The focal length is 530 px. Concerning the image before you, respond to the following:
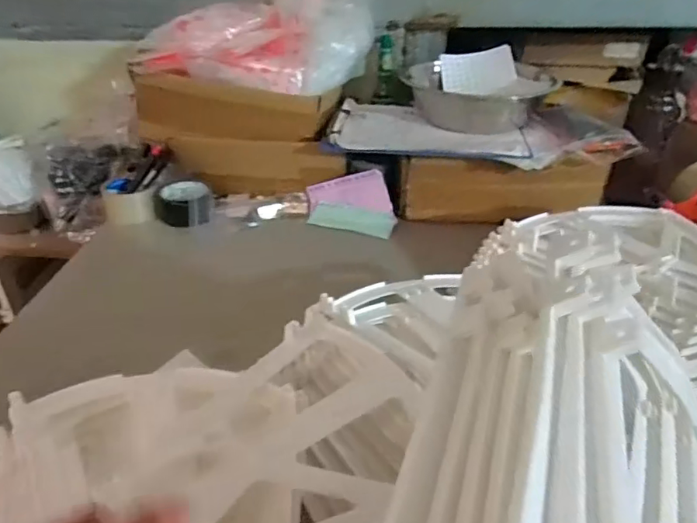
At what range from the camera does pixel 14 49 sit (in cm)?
104.3

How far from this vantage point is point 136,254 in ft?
2.38

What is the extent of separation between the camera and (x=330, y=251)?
790mm

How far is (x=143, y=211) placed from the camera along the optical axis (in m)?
0.84

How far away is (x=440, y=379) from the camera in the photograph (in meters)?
0.27

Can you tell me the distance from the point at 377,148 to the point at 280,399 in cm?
46.0

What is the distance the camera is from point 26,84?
1069mm

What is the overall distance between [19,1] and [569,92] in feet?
3.61

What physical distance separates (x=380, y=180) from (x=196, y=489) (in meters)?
0.58

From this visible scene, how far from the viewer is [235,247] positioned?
77.8 cm

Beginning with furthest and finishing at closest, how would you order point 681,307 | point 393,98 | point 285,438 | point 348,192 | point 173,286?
point 393,98 > point 348,192 > point 173,286 > point 681,307 > point 285,438

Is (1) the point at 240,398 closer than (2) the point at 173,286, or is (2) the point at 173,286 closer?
(1) the point at 240,398

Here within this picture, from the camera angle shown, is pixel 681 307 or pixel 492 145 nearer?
pixel 681 307

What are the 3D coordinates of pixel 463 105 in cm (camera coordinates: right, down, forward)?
(17.2, -23.5, 80.0)

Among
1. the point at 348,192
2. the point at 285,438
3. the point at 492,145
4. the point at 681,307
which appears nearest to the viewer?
the point at 285,438

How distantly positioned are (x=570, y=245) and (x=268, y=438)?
24.0 cm

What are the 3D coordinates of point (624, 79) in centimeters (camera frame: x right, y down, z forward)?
(62.5, -41.4, 122.7)

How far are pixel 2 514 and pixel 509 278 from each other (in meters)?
0.38

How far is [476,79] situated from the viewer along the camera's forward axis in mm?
934

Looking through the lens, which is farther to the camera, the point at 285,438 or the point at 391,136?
the point at 391,136

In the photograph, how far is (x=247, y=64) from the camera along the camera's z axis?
0.83 meters

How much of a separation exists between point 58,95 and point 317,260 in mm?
737

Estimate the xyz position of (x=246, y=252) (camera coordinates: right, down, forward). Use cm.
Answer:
(-15.1, -1.3, 77.4)
